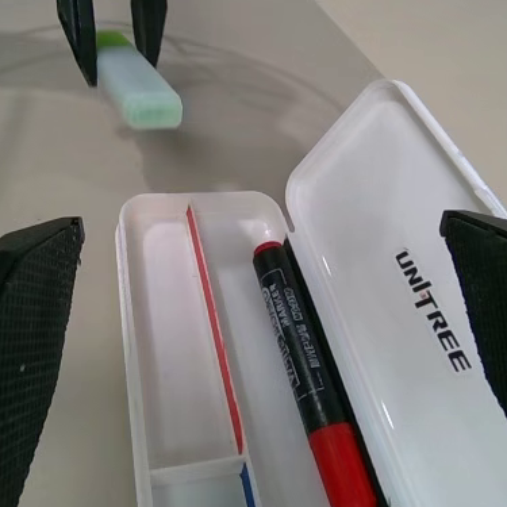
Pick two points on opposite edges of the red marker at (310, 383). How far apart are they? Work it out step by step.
Actual size ≈ 1.5 cm
Edges: (294, 389), (329, 377)
Apparent size = √((329 − 294)² + (389 − 377)²) = 37 px
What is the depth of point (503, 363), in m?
0.08
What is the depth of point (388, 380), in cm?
20.9
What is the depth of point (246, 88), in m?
0.39
